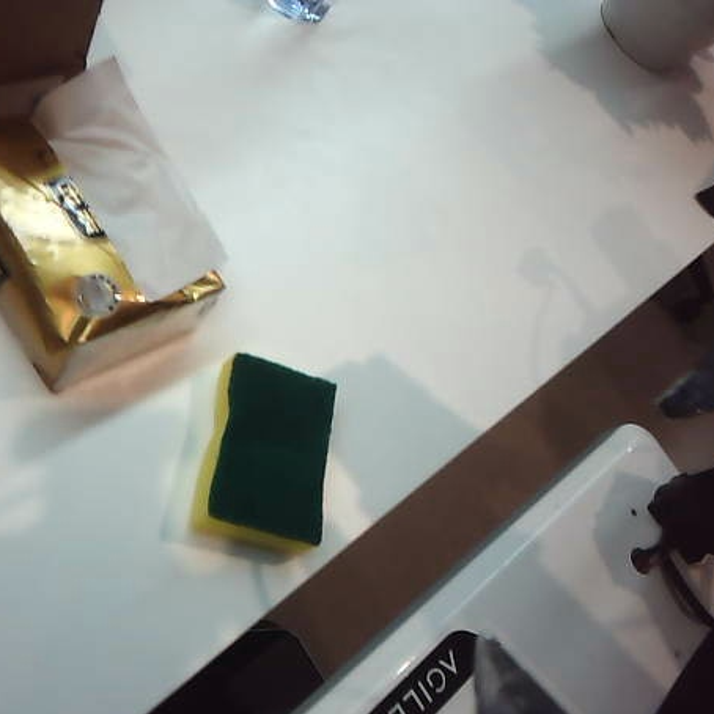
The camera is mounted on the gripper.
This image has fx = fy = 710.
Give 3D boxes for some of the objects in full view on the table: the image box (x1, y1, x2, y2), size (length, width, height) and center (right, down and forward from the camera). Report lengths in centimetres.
1. green yellow sponge: [193, 354, 335, 550], [10.4, 7.1, 3.1], [-5.5, 5.8, 41.1] cm

